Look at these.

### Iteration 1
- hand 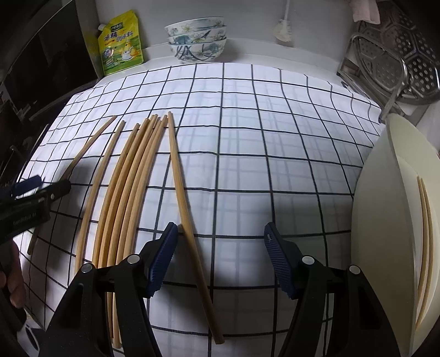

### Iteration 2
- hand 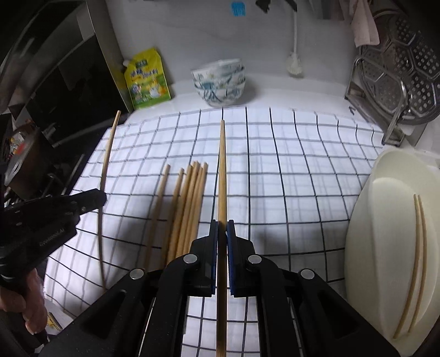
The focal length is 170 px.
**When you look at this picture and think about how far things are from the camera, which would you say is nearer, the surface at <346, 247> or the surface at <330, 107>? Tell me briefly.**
The surface at <346, 247> is closer to the camera.

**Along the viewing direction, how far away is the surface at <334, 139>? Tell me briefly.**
26.4 cm, roughly.

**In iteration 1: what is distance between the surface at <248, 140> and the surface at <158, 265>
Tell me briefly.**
It's about 14.3 cm.

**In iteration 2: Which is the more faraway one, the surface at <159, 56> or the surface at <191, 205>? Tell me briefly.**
The surface at <159, 56> is more distant.

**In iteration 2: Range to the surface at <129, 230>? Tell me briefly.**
Roughly 21.3 cm.

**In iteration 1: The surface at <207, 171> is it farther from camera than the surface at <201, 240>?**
yep

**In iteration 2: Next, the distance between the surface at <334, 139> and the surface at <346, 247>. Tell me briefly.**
Approximately 21.2 cm.

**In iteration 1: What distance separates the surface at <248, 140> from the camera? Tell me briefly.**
Depth: 17.0 cm.

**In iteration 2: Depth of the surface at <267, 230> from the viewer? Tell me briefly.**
Roughly 19.4 cm from the viewpoint.

